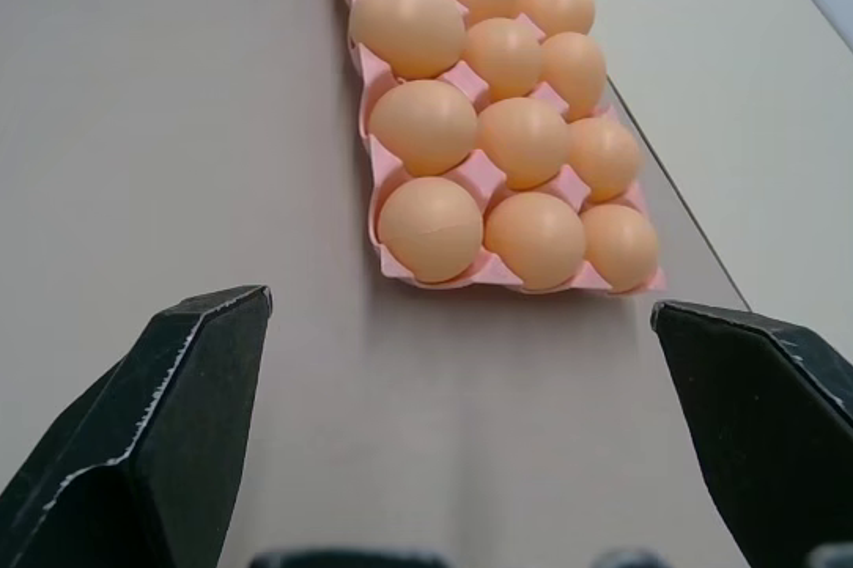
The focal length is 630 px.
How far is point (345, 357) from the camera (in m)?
0.214
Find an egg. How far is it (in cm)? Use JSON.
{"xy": [534, 232], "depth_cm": 23.3}
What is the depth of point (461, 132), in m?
0.239
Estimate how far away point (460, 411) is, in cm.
22.1
